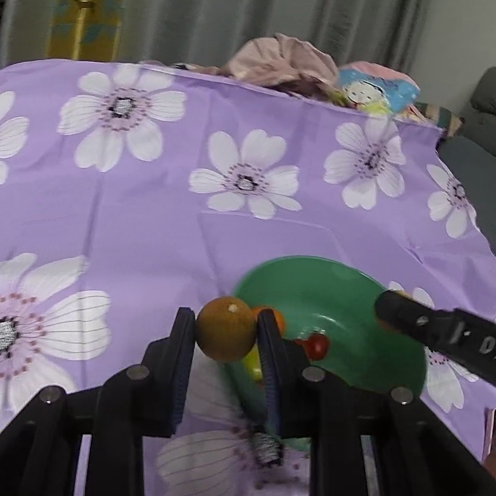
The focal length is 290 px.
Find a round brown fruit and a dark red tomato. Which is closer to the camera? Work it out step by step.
Round brown fruit: pixel (224, 320), depth: about 11.1 cm
Dark red tomato: pixel (317, 344), depth: about 29.3 cm
Depths: 11.1 < 29.3
Closer to the camera: round brown fruit
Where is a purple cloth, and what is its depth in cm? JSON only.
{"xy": [64, 204], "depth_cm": 41.8}
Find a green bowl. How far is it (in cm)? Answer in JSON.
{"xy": [320, 294], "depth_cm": 33.7}
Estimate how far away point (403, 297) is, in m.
0.14
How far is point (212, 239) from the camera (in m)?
0.42
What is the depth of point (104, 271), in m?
0.31
